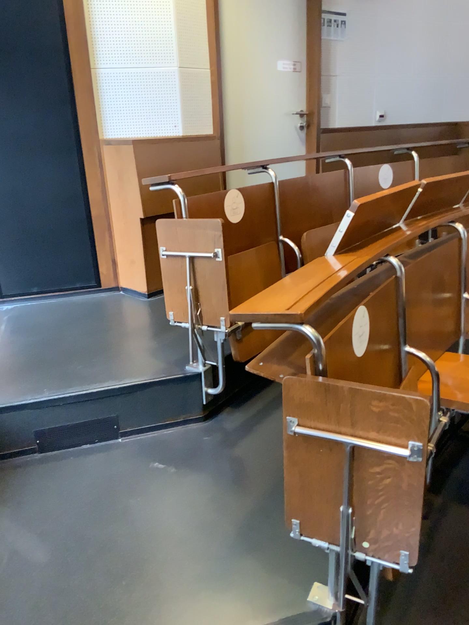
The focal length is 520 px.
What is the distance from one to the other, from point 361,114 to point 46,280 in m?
2.71

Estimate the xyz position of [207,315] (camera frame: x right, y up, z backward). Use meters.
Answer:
(-0.10, -0.03, -1.94)

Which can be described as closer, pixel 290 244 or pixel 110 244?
pixel 290 244

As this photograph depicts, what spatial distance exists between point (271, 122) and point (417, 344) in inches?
89.3

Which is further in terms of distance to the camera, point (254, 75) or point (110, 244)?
point (254, 75)

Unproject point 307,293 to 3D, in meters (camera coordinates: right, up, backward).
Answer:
(0.18, 0.03, -1.22)

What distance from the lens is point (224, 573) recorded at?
140 cm

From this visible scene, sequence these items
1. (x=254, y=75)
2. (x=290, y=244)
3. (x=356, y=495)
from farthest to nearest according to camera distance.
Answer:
(x=254, y=75) > (x=290, y=244) > (x=356, y=495)

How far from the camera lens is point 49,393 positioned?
198cm

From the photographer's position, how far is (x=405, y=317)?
1867 mm

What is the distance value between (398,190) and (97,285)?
2.00m

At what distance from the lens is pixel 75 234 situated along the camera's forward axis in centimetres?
304

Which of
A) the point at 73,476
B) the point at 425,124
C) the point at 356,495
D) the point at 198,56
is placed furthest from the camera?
the point at 425,124

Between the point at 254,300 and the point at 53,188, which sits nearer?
the point at 254,300

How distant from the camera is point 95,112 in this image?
2.87 metres

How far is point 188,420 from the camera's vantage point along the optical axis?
215 cm

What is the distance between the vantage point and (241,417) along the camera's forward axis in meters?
2.17

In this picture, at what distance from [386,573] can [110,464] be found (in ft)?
3.30

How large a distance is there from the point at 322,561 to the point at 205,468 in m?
0.58

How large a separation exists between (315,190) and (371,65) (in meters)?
1.93

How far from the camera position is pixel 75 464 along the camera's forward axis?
1.91m

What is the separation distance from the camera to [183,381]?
2.09 metres

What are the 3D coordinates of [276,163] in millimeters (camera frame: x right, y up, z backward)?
(304, 1014, -3697)
